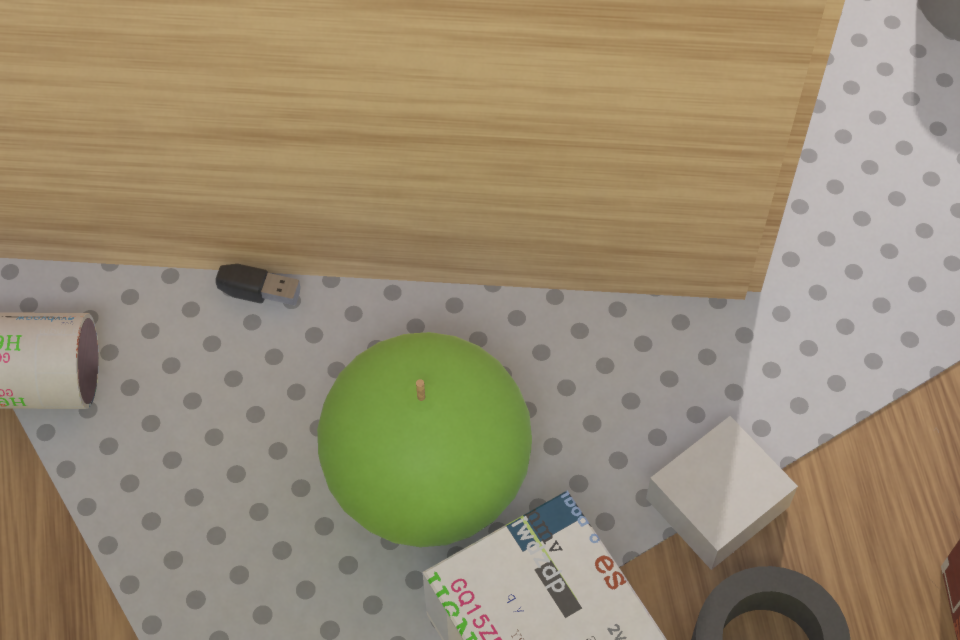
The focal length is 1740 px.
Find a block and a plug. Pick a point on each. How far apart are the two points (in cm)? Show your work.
Block: pixel (720, 492), depth ≈ 57.0 cm
Plug: pixel (256, 284), depth ≈ 61.6 cm
Difference across the image ≈ 17.3 cm
Depth difference = 61.6 - 57.0 = 4.6 cm
Straight-line distance = √(difference across the image² + depth difference²) = √(17.3² + 4.6²) = 17.9 cm
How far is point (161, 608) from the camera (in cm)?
57.2
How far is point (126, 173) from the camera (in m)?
0.576
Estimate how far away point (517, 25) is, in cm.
49.1
